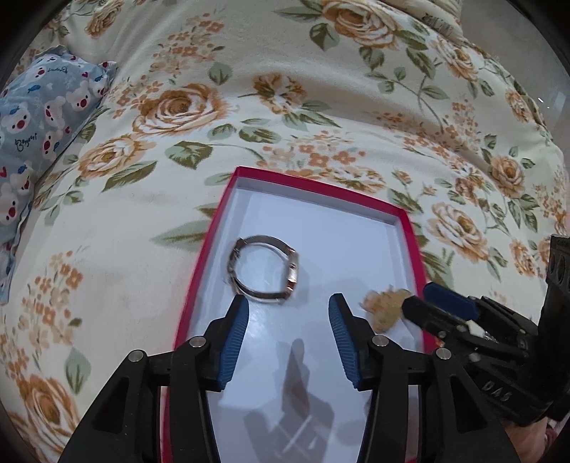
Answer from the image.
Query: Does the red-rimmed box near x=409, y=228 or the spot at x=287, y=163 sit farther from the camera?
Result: the spot at x=287, y=163
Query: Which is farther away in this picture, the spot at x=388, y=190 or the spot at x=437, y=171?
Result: the spot at x=437, y=171
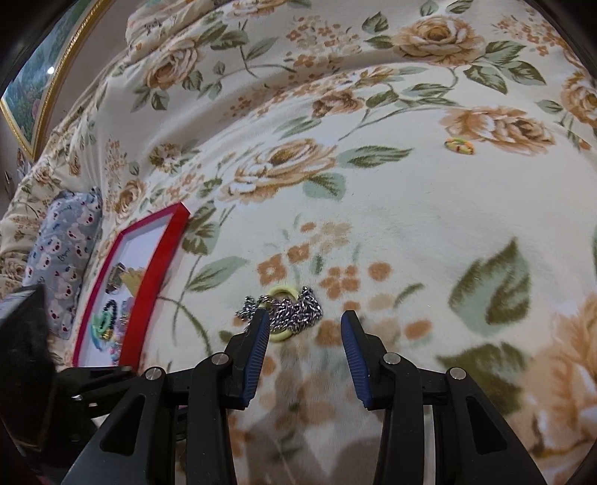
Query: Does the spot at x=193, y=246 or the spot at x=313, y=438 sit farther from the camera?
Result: the spot at x=193, y=246
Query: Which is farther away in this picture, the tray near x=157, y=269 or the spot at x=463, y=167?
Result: the tray near x=157, y=269
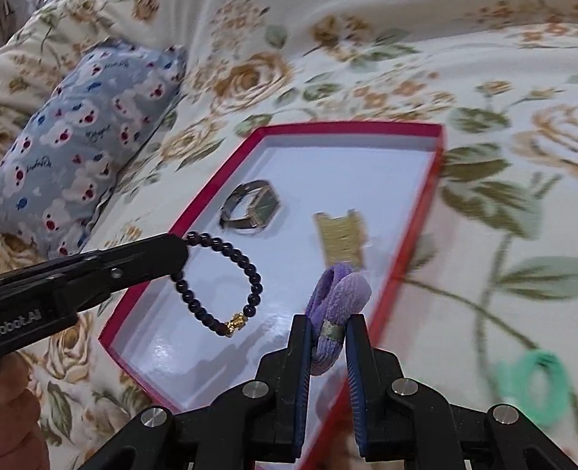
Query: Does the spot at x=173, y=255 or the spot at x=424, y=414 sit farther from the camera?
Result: the spot at x=173, y=255
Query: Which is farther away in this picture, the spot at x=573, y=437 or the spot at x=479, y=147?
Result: the spot at x=479, y=147
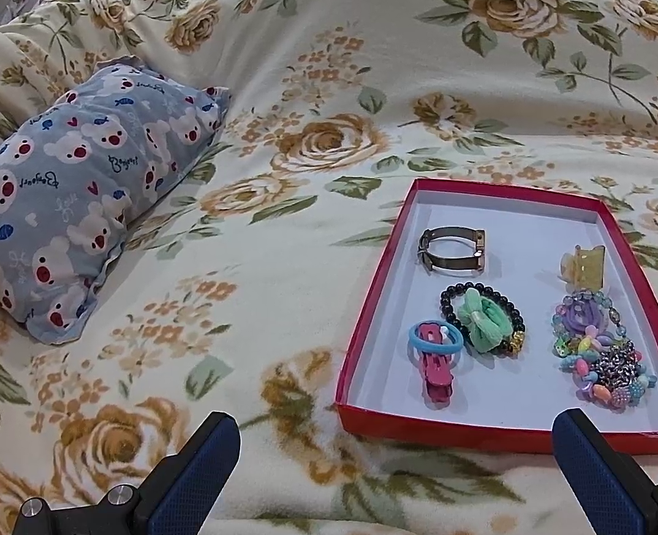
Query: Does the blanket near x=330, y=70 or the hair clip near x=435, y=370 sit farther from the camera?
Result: the blanket
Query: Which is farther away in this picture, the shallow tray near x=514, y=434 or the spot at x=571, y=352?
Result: the spot at x=571, y=352
